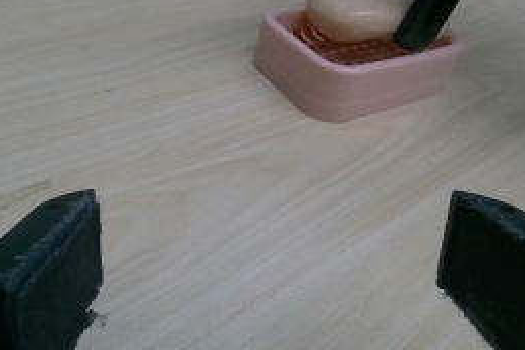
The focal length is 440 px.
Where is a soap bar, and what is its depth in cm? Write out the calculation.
Pixel: (357, 9)
Opposite edges: (308, 12), (403, 12)
Span in the image = 403 − 308 = 95 px
Real span ≈ 5.6 cm
Distance from the camera = focal length × real span / span in the image = 440 × 5.6 / 95 = 25.9 cm
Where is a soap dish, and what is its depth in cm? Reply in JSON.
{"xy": [344, 80], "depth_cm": 24.7}
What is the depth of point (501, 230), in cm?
8.0
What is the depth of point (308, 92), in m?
0.260
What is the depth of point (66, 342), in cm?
8.0
